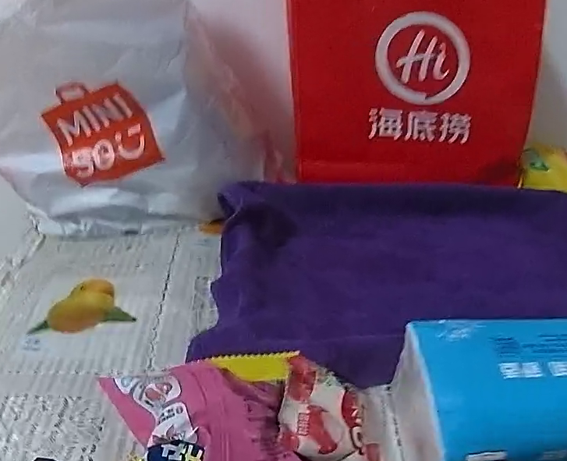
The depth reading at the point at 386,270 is 375 mm.
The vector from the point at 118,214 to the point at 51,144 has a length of 93 mm.
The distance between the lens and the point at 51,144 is 390 mm.
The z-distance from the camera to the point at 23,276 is 391 mm.
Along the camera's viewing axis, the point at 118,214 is 433 mm out.
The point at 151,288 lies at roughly 367 mm from the camera.
